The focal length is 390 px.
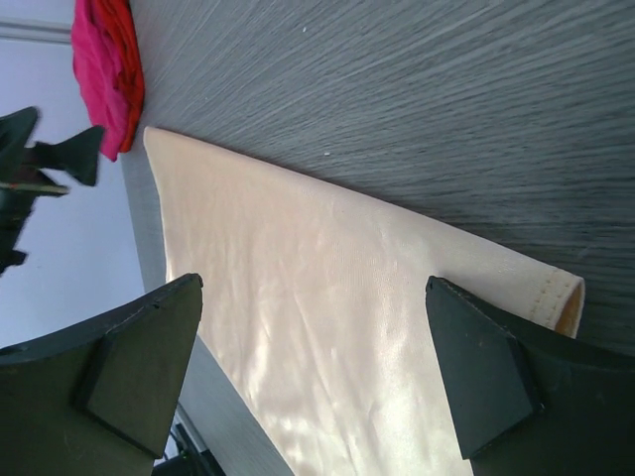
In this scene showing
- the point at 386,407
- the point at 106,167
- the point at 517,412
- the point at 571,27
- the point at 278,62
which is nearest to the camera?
the point at 517,412

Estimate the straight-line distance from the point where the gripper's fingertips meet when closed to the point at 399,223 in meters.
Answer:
0.045

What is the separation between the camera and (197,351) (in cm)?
49.6

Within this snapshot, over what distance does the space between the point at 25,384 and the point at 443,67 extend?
0.470ft

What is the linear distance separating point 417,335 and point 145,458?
0.361 ft

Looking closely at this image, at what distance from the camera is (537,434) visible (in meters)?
0.074

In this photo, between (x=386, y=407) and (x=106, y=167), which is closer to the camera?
(x=386, y=407)

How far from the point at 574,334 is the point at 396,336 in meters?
0.078

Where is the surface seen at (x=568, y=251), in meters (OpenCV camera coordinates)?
(0.072, 0.004, 0.112)

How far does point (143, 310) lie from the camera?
0.335ft

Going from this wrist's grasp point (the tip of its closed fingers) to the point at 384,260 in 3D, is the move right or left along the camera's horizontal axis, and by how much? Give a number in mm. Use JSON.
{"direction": "right", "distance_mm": 32}

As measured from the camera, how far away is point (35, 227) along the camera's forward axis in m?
0.738

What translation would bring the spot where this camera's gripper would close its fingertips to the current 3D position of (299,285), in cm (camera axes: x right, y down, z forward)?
(-1.0, 1.2, 9.6)

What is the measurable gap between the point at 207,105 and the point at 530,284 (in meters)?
0.290

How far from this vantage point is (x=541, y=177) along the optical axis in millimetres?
114

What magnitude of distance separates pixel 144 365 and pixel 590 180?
0.129 m

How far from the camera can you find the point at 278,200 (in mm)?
249

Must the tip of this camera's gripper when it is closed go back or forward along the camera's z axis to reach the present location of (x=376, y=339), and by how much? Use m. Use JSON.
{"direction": "forward", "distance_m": 0.040}

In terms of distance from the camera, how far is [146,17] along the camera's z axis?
1.429 feet

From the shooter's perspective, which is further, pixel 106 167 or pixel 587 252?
pixel 106 167

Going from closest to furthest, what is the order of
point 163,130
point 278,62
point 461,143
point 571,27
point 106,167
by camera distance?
point 571,27 → point 461,143 → point 278,62 → point 163,130 → point 106,167

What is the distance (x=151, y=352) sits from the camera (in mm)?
106

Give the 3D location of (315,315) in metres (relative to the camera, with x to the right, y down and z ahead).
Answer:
(-0.002, 0.047, 0.234)

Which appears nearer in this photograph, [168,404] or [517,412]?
[517,412]

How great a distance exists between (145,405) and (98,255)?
2.650 feet

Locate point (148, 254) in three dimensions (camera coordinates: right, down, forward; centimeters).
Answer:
(-29.8, 3.0, 67.6)

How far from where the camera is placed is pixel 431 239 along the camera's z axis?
149 mm
